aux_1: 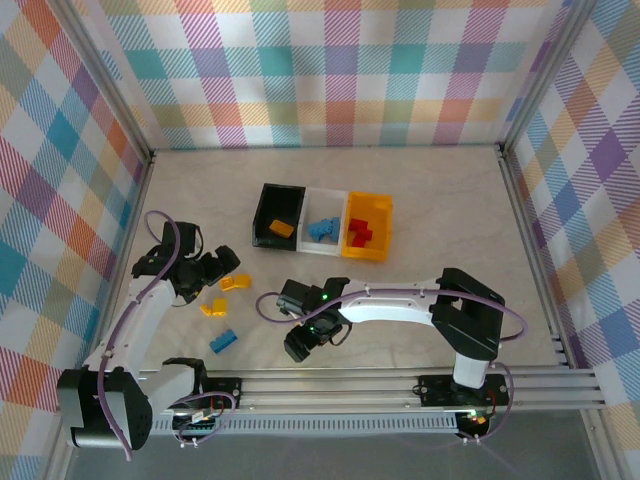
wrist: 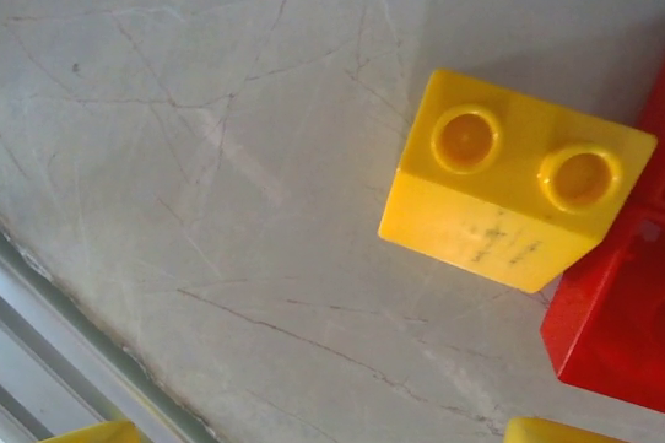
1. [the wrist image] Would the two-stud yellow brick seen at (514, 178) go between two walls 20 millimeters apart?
no
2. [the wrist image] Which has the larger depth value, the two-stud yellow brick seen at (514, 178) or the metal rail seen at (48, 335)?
the metal rail
